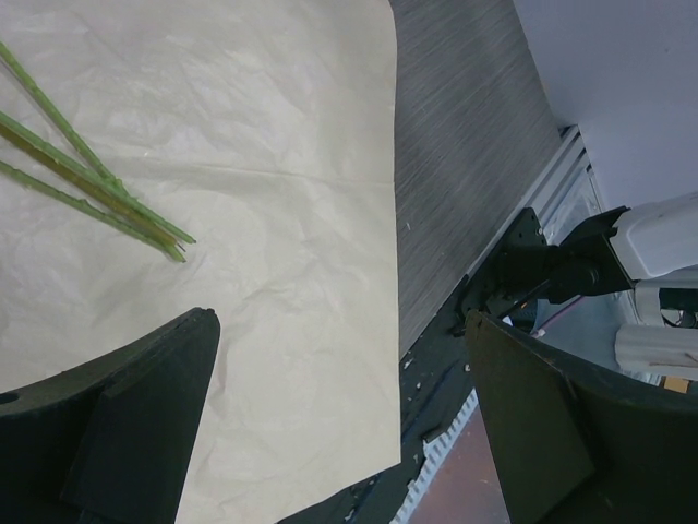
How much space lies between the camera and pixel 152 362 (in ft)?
0.324

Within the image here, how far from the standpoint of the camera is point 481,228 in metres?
0.508

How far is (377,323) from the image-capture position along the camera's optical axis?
0.394 metres

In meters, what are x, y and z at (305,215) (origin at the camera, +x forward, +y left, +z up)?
(0.352, 0.036, 0.040)

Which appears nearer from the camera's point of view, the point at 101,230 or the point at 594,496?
the point at 594,496

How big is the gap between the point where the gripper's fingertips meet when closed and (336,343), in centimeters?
22.3

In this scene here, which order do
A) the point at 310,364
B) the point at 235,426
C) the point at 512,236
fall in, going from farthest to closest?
the point at 512,236 > the point at 310,364 > the point at 235,426

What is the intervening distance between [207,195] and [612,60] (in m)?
0.588

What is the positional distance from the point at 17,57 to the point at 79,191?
0.078 m

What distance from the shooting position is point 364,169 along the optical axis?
389mm

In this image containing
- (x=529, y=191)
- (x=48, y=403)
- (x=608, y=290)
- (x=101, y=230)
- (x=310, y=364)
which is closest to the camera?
(x=48, y=403)

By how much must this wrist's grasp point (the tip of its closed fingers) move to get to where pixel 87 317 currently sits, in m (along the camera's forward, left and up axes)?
(0.105, 0.154, -0.013)

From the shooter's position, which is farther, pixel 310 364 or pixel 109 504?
pixel 310 364

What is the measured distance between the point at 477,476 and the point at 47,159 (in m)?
0.505

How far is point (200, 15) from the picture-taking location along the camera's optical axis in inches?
11.78

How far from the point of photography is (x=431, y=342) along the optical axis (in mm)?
447

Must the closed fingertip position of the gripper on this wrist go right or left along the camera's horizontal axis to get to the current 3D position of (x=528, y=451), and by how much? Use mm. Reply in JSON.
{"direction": "right", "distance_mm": 45}

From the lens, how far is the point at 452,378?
464 mm

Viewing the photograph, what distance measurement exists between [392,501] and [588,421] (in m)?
0.384

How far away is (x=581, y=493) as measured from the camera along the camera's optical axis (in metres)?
0.077

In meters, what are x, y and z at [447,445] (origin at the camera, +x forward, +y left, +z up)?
(0.458, -0.105, -0.195)

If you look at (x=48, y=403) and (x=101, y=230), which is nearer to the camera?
(x=48, y=403)

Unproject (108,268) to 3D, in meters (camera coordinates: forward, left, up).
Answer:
(0.262, 0.149, -0.002)

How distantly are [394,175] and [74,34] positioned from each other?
0.264 metres

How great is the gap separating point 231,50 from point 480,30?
1.127ft

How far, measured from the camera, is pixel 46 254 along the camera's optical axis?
9.51 inches

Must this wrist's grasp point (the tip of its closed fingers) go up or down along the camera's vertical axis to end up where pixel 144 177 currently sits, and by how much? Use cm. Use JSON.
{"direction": "up", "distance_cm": 7.5}
